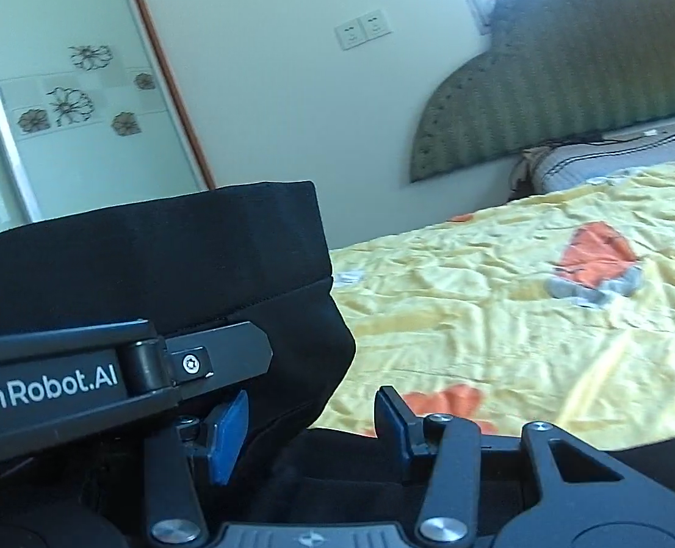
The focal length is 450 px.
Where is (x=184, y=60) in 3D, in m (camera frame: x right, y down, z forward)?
(-0.594, -0.853, 1.593)

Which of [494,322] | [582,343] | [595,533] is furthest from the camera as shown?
[494,322]

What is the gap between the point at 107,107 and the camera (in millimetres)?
1351

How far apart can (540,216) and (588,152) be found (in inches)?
23.55

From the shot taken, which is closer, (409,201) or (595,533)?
(595,533)

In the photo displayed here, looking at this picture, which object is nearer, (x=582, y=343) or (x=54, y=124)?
(x=582, y=343)

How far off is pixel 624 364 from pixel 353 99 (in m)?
1.379

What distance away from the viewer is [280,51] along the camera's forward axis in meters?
1.481

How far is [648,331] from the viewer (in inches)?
11.33

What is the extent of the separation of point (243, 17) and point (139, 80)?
1.493 feet

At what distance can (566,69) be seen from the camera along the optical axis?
3.834 feet

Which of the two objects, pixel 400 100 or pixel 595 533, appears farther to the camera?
pixel 400 100

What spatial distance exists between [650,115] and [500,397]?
4.399 ft

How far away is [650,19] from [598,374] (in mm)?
1385

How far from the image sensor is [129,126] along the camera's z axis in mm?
1432

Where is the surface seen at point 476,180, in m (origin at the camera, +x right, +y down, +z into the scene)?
(0.458, -0.308, 1.428)

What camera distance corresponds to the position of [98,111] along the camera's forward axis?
1.313m

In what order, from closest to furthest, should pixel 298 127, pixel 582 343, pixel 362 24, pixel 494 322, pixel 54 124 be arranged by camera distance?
pixel 582 343 → pixel 494 322 → pixel 54 124 → pixel 362 24 → pixel 298 127

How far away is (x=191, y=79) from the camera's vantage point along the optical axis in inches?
63.66

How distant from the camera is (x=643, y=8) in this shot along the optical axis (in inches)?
39.21

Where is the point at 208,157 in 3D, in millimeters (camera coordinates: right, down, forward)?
(-507, -468, 1723)

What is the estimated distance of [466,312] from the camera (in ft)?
1.423

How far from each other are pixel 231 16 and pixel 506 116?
1.045 metres
